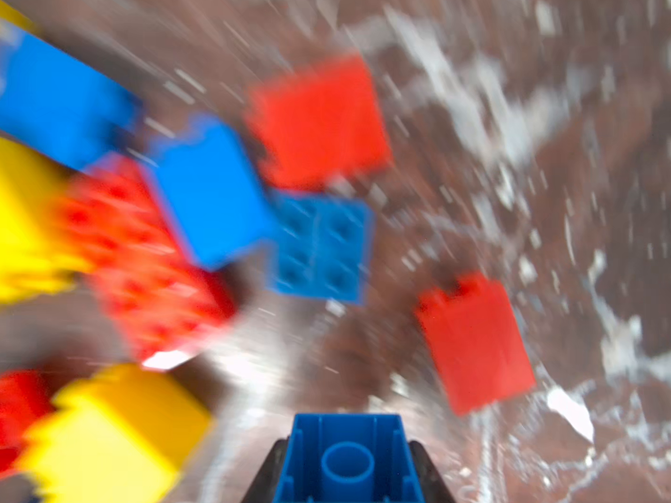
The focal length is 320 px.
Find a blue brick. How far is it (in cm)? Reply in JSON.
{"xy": [350, 444], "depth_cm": 8.3}
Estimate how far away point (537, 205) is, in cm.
12.6
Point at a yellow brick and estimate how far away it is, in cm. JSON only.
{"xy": [110, 450], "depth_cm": 10.4}
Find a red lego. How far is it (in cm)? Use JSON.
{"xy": [467, 322], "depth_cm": 11.6}
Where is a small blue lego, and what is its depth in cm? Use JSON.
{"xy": [322, 252], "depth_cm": 10.8}
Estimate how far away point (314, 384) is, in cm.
13.4
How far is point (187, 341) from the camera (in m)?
0.110
